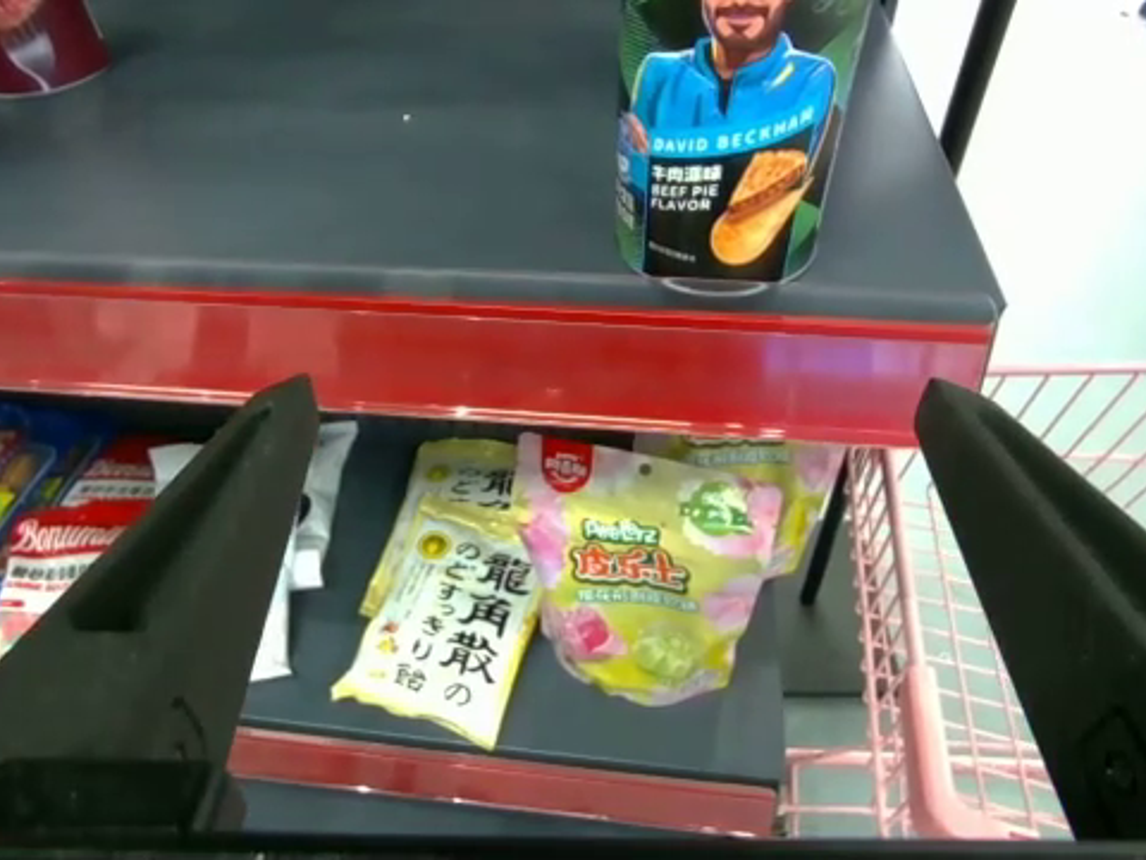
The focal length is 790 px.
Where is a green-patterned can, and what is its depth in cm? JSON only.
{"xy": [734, 63], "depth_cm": 19.0}
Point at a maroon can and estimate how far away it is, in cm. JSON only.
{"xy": [27, 44], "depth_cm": 36.7}
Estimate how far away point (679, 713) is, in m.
0.57
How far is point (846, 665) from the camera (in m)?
1.11
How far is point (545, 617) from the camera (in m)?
0.59
